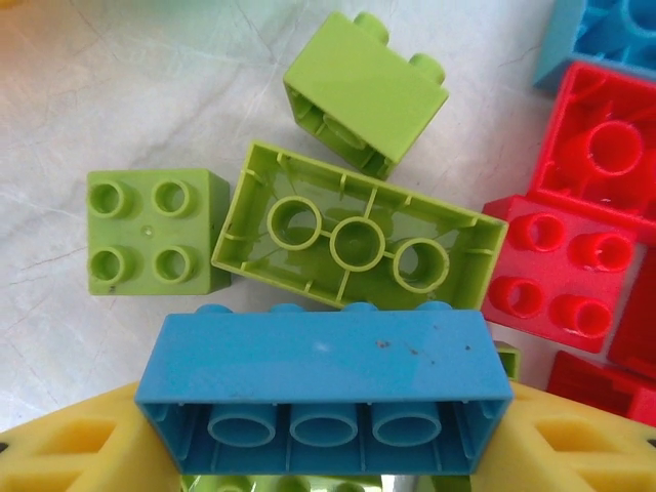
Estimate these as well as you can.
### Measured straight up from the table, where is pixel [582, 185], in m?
Measured up from the table, pixel [582, 185] is at 0.020m.

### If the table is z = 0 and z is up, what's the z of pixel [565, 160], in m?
Relative to the table, the height of pixel [565, 160] is 0.019m.

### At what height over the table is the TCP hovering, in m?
To bring its tips level with the table, the hand must descend 0.024m.

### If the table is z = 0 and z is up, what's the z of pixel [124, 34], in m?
Measured up from the table, pixel [124, 34] is at 0.000m.

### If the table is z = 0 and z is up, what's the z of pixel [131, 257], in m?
Pixel [131, 257] is 0.020m above the table.

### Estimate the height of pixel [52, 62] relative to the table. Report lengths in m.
Relative to the table, the height of pixel [52, 62] is 0.000m.

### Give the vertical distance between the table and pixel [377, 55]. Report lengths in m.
Relative to the table, the height of pixel [377, 55] is 0.032m.

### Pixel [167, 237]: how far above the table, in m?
Relative to the table, the height of pixel [167, 237] is 0.019m.

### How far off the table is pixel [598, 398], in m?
Measured up from the table, pixel [598, 398] is at 0.018m.

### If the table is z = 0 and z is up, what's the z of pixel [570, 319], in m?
Relative to the table, the height of pixel [570, 319] is 0.021m.

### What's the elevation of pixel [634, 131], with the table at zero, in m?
Pixel [634, 131] is 0.023m above the table.

